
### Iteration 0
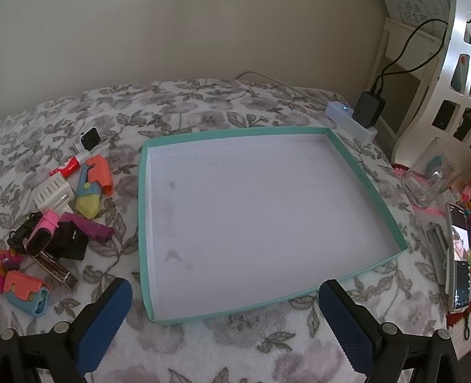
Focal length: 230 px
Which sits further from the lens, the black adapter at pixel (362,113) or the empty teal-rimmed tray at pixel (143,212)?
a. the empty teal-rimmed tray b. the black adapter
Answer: b
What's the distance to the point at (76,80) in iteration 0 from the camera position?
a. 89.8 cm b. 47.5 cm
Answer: b

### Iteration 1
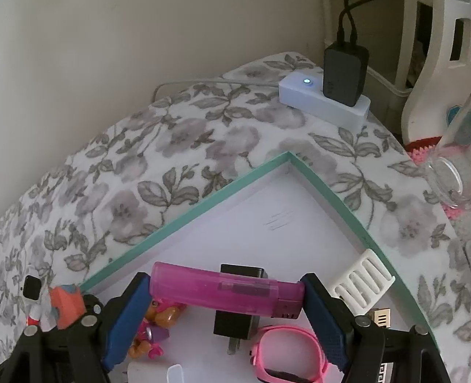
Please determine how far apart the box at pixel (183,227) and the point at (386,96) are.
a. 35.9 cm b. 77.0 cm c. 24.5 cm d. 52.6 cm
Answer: a
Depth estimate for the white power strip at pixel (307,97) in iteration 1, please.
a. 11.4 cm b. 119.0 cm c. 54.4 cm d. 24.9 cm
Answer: d

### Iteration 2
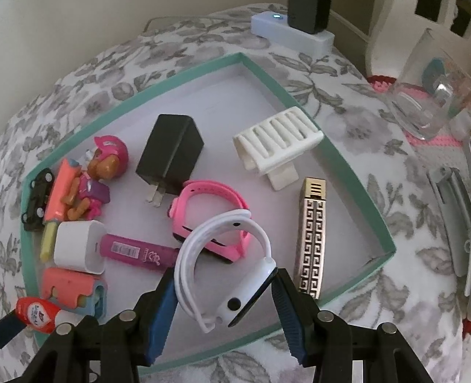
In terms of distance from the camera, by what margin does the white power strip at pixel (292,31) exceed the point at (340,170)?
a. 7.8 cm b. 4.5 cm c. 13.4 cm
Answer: a
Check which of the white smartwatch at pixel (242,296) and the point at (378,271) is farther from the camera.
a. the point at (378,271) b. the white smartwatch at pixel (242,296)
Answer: a
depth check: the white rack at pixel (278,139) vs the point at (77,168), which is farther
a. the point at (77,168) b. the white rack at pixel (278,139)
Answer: a

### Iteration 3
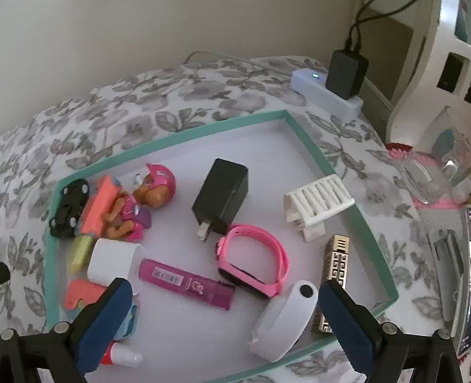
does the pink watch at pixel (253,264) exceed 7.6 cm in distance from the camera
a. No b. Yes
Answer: b
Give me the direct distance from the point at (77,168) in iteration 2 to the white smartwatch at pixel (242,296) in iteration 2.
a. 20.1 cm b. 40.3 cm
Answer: a
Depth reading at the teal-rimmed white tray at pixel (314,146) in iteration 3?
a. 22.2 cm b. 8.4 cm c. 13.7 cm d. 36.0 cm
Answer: a
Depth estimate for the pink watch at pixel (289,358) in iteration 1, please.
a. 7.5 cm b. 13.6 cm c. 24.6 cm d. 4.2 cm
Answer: b
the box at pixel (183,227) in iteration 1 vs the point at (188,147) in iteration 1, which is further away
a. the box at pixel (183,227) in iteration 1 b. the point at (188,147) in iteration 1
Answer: b
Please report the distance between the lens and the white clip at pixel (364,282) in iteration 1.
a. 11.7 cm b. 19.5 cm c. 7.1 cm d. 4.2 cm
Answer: a
